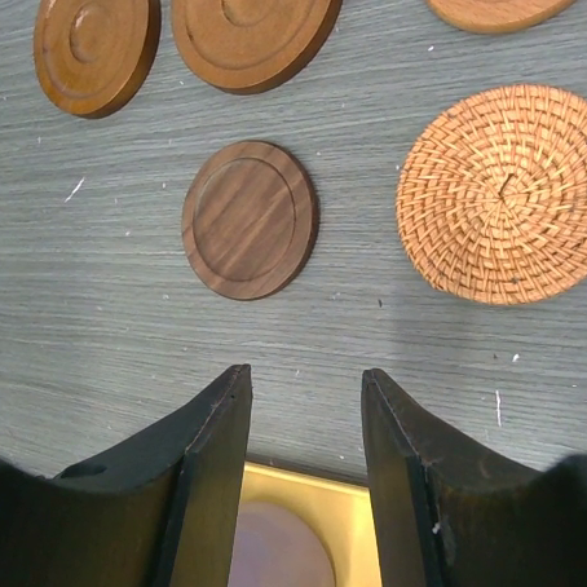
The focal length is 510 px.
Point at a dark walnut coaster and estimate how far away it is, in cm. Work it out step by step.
Location: (251, 207)
Endpoints: (250, 141), (250, 299)
Apparent size = 299 - 141 = 158 px
Actual size ≈ 8.8 cm
Depth = focal length * actual size / apparent size = 510 * 8.8 / 158 = 28.4 cm
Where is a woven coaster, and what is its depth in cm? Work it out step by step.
Location: (516, 186)
Endpoints: (513, 87), (513, 303)
Apparent size = 303 - 87 = 216 px
Actual size ≈ 9.5 cm
Depth = focal length * actual size / apparent size = 510 * 9.5 / 216 = 22.4 cm
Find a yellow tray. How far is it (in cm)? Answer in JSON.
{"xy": [335, 510], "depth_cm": 26.8}
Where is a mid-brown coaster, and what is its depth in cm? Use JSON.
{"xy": [246, 45], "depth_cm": 28.0}
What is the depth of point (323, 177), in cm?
27.1
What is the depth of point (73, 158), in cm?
35.7
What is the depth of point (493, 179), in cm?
22.7
